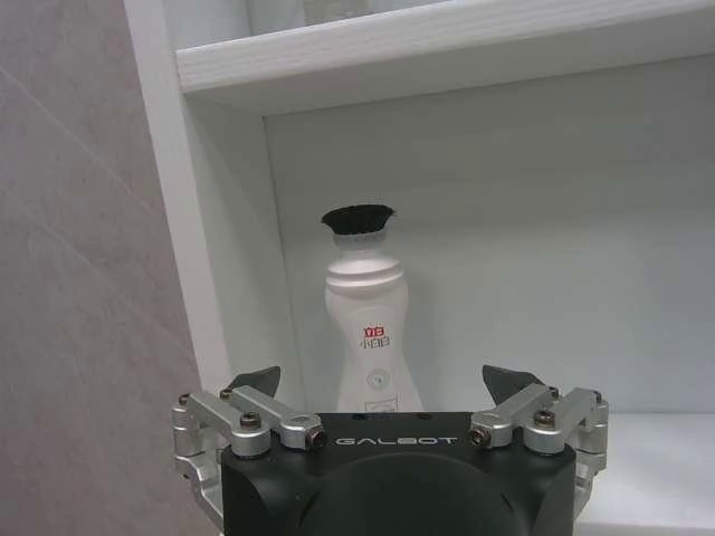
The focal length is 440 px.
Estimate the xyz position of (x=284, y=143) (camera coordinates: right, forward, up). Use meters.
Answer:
(-0.047, 0.276, 0.082)

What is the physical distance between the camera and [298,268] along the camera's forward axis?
293 millimetres

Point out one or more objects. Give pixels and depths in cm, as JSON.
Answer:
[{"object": "white bottle", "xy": [373, 324], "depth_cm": 21.6}]

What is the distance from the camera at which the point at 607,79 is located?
0.790ft

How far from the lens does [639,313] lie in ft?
0.871

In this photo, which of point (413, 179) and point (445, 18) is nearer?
point (445, 18)

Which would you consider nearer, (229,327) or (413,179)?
(229,327)

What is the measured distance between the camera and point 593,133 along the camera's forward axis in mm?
248

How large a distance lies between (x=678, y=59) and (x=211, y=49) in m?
0.239

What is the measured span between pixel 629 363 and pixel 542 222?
0.106 m

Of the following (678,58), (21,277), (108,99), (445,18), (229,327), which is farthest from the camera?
(21,277)

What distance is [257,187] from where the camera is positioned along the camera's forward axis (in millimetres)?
253

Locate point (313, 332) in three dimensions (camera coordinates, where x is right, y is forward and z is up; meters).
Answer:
(-0.032, 0.304, -0.040)

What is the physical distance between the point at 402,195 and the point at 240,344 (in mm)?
132

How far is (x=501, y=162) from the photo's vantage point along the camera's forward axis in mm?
260

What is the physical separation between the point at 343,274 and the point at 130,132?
0.199m

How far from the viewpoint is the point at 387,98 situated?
25.8 centimetres

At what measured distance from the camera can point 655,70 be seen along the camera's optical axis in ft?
0.774
